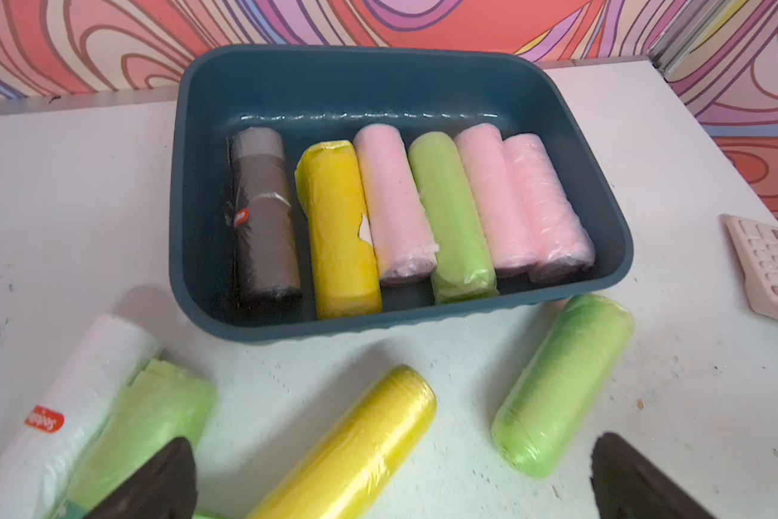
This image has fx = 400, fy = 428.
- end effector lateral offset to the yellow roll located at (328, 477) (inches): left: 1.4
- fingertips to the yellow roll located at (328, 477) along approach axis (inches): 3.4
- Camera frame vertical offset sign from the gripper axis for the yellow roll located at (328, 477): down
